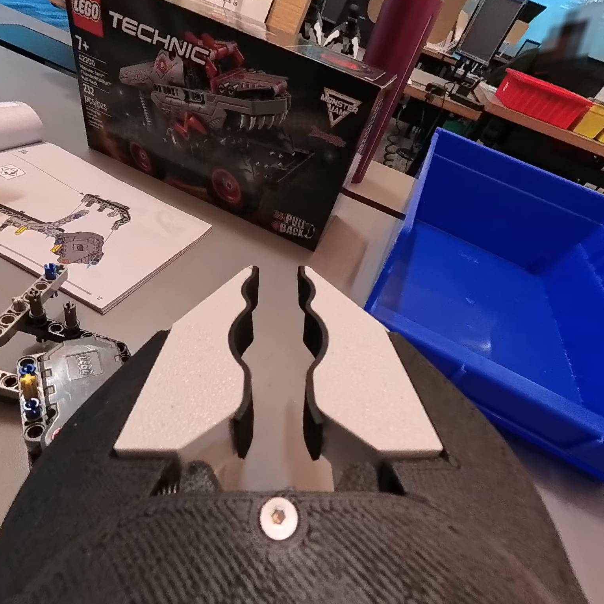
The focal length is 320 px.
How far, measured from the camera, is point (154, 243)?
0.803 feet

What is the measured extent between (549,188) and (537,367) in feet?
0.682

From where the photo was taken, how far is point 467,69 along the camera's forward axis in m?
2.134

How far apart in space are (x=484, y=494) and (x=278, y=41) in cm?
28.4

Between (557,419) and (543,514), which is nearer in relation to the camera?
(543,514)

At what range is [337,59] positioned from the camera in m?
0.248

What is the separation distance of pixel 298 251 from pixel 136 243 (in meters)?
0.141

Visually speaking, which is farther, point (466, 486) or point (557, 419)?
point (557, 419)

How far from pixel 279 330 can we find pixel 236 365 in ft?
0.480

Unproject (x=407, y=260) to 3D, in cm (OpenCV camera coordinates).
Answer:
(11.0, -4.5, 34.7)

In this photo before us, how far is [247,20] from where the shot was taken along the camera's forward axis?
0.878ft

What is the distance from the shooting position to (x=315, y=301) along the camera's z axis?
0.352 feet

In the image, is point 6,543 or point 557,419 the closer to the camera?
point 6,543

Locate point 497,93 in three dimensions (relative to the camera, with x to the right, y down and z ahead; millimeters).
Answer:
(835, -901, 1425)

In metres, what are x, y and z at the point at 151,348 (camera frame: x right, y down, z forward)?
(-0.042, 0.013, 0.084)

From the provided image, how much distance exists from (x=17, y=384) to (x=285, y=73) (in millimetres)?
247

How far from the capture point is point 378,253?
13.46 inches

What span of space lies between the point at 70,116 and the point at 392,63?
374mm

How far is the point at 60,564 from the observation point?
0.043m

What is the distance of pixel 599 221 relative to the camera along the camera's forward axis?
367mm

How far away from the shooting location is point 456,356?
0.188m
